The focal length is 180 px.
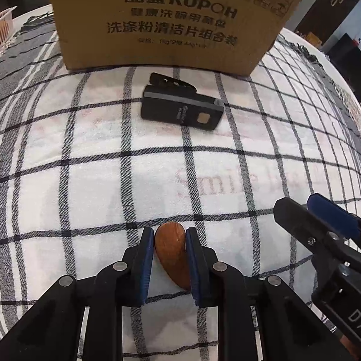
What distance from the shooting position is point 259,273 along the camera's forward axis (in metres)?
0.135

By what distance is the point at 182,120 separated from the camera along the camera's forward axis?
5.99 inches

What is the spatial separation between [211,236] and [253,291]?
7.1 centimetres

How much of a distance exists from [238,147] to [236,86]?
91 mm

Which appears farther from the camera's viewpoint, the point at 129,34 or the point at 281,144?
the point at 281,144

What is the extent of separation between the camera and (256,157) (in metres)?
0.169

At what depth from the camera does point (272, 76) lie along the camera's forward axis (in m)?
0.233

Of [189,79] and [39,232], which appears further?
[189,79]

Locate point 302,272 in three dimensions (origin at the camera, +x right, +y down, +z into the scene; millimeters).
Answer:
(135, 97, 145)

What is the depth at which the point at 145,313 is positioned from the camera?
106 millimetres

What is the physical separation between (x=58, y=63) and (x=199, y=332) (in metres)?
0.323

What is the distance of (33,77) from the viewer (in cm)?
14.0

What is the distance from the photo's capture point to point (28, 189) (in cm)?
11.1

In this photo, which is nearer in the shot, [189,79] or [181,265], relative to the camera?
[181,265]

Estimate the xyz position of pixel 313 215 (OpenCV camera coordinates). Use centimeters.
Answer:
(7.7, 1.9, 8.1)

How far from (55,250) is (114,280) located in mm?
77

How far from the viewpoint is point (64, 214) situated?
11.5 centimetres
